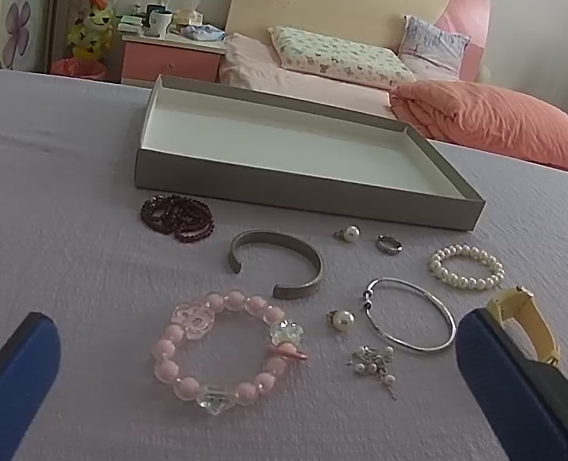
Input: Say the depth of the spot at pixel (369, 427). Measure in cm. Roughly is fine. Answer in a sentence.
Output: From the lens, the spot at pixel (369, 427) is about 24 cm away.
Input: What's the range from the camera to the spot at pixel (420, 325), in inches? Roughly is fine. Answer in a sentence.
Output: Measured from the camera, the spot at pixel (420, 325) is 13 in away.
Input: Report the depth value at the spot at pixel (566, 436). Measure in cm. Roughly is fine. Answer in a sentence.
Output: The spot at pixel (566, 436) lies at roughly 7 cm from the camera.
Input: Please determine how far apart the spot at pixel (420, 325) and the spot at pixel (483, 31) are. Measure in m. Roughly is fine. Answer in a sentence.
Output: Between the spot at pixel (420, 325) and the spot at pixel (483, 31), the distance is 2.71 m.
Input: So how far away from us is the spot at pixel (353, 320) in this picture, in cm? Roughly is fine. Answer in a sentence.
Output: The spot at pixel (353, 320) has a depth from the camera of 29 cm.
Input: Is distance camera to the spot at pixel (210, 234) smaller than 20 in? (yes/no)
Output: yes
